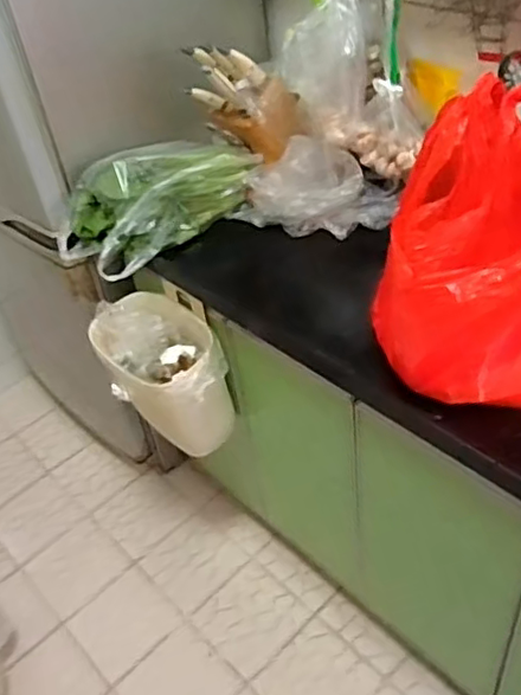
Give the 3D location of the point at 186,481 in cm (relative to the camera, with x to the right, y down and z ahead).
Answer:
(-20.1, 36.3, 189.7)

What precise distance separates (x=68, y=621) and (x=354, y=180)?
1193 mm

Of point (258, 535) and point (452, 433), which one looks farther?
point (258, 535)

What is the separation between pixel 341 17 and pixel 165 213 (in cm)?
45.1

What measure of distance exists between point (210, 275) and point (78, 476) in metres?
0.946

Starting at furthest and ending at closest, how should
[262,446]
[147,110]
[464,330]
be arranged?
[147,110], [262,446], [464,330]

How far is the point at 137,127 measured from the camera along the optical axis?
5.392 feet

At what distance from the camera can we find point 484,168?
776mm

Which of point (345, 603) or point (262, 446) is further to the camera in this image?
point (345, 603)

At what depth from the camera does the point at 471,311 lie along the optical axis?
82.2 cm

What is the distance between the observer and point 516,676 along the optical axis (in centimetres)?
131.2

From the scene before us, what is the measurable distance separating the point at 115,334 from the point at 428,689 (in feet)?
3.177

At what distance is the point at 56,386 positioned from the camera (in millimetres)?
2048

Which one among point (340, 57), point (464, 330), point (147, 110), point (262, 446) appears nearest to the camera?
point (464, 330)

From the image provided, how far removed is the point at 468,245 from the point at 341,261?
50.6 centimetres

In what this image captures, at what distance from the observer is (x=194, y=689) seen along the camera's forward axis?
59.62 inches

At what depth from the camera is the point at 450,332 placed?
84.8 centimetres

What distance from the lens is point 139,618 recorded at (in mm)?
1617

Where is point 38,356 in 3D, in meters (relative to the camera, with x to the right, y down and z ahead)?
(-0.652, 0.026, 2.043)

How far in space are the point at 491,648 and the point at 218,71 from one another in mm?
1186

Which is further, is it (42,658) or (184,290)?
(42,658)

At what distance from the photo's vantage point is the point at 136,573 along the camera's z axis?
5.550 feet

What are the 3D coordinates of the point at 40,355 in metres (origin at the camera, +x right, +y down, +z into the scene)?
(-0.644, 0.023, 2.037)
